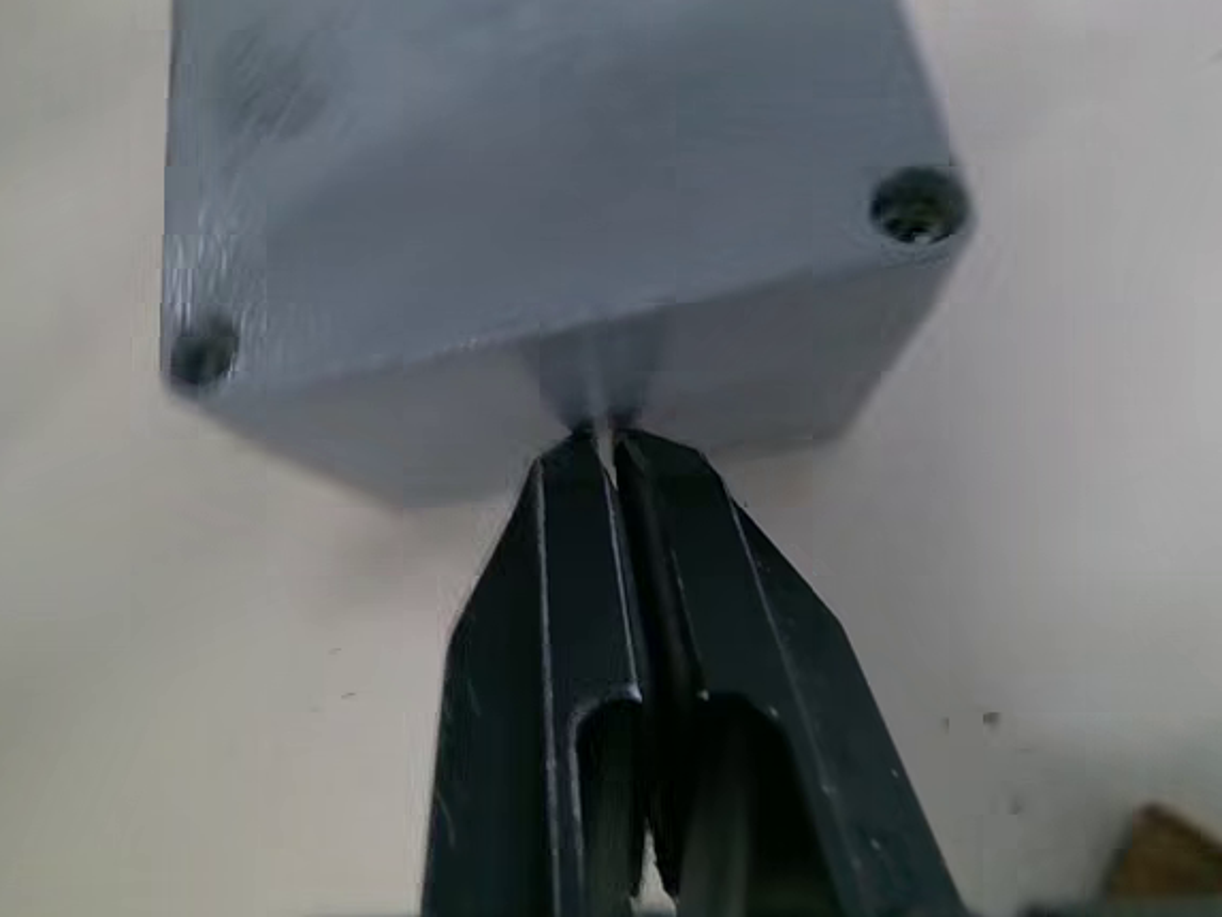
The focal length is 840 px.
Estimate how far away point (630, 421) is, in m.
0.101
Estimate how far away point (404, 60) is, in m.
0.092
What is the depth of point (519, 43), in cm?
8.9
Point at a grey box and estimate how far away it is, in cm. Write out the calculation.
Pixel: (527, 165)
Edge pixels: (167, 197), (962, 197)
Size in pixels = 962 - 167 = 795 px
Physical size: about 8.4 cm
Depth = focal length * physical size / size in pixels = 840 * 8.4 / 795 = 8.9 cm
